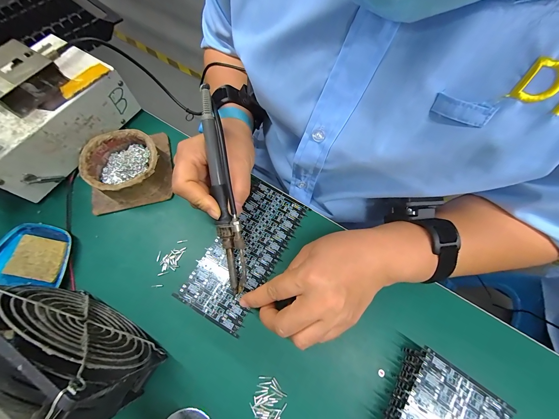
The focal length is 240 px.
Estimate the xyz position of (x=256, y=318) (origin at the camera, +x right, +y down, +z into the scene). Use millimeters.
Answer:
(-25, 117, 252)

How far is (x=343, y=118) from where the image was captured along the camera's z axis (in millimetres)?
202

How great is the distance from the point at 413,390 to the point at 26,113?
47.1 centimetres

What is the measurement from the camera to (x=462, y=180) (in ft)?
0.600

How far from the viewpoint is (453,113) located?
15.4cm

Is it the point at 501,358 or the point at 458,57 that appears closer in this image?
the point at 458,57

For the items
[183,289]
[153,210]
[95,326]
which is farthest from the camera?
[153,210]

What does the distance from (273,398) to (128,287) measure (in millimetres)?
186

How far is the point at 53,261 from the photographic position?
0.258 meters

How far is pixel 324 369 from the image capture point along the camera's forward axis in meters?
0.235

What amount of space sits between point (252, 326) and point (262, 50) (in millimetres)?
263

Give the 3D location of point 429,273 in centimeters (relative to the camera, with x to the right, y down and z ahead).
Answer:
(14.8, 6.3, 23.4)

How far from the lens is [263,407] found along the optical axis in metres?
0.219

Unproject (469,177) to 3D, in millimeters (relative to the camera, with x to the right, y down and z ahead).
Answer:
(143, -24, 178)

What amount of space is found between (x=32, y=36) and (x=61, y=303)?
17.17 inches

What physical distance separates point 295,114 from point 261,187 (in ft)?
0.356

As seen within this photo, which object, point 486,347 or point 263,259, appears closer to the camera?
point 263,259

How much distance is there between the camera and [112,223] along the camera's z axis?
286mm

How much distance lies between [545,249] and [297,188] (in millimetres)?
273

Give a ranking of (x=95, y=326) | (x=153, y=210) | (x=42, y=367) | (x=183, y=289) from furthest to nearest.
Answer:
1. (x=153, y=210)
2. (x=183, y=289)
3. (x=95, y=326)
4. (x=42, y=367)

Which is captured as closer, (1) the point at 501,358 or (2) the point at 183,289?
(2) the point at 183,289

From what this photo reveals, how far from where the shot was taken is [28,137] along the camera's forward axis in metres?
0.246

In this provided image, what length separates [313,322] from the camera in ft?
0.679
